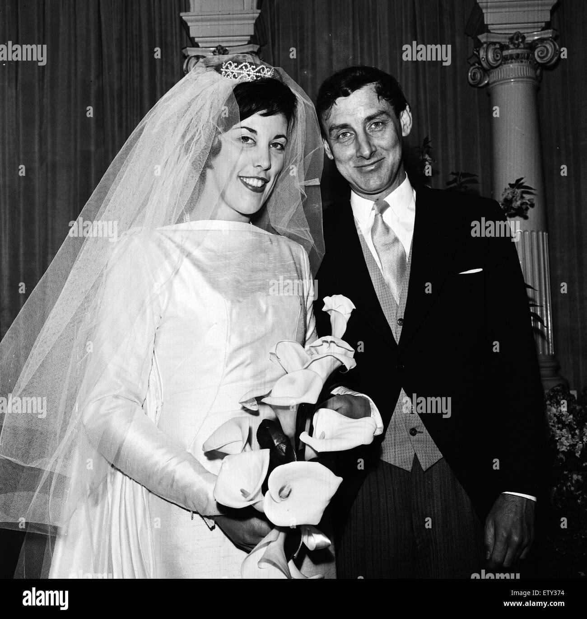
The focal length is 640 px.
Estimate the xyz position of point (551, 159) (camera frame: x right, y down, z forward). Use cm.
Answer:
(163, -95, 408)

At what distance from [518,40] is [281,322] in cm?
305

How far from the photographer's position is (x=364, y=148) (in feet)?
6.14

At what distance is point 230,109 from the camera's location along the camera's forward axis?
1.53 m

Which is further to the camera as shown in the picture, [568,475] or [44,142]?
[44,142]

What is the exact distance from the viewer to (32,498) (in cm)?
148

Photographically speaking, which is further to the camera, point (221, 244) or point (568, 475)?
point (568, 475)

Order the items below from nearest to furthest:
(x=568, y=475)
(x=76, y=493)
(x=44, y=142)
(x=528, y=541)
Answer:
(x=76, y=493) → (x=528, y=541) → (x=568, y=475) → (x=44, y=142)

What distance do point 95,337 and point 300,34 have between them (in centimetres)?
325

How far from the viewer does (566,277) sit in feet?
13.1

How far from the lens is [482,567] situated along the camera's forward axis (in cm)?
175

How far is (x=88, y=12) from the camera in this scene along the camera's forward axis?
4121 mm

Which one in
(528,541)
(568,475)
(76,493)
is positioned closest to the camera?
(76,493)

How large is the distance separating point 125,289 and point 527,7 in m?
3.36

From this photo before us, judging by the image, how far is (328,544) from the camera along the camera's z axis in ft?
3.59

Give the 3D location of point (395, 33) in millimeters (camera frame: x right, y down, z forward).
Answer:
(644, -1747, 4078)

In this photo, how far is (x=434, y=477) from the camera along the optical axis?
5.63 ft

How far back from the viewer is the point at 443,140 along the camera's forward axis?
4102mm

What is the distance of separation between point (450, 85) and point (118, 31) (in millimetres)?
2158

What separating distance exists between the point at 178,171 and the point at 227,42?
2.56 metres

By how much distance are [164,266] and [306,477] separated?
0.69m

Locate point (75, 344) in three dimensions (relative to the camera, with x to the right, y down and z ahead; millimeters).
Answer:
(-499, 80, 1477)

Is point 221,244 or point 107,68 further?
point 107,68
